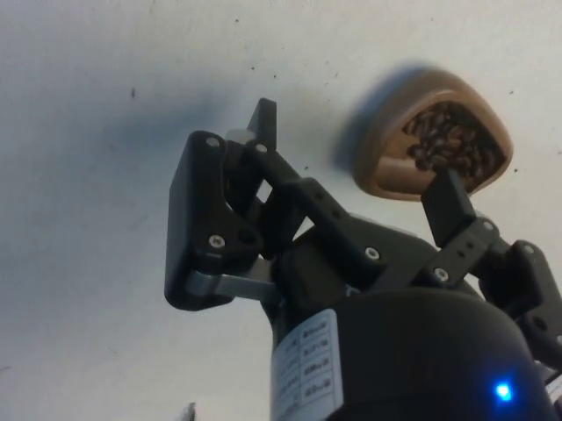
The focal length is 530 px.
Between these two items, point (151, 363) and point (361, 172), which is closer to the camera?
point (361, 172)

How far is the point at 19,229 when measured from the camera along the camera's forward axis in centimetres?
29.7

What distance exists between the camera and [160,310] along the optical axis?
14.51 inches

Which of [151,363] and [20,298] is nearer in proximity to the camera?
[20,298]

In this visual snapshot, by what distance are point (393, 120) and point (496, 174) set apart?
83mm

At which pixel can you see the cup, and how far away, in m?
(412, 122), 0.285 m

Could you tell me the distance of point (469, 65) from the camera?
27.9 cm

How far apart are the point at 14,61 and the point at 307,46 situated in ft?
0.428

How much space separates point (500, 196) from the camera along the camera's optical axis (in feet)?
1.160

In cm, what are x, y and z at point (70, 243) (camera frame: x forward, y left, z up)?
(31.1, 12.3, -1.4)

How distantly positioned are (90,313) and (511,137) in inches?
11.36

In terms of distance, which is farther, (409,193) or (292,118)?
(409,193)

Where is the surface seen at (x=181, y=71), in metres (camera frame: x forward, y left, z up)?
(0.251, 0.048, 0.070)

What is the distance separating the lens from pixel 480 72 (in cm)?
28.3

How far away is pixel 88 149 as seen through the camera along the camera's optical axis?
0.887 feet

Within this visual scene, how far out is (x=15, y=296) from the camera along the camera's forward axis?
0.332 m

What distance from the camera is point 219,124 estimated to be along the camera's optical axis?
0.274m
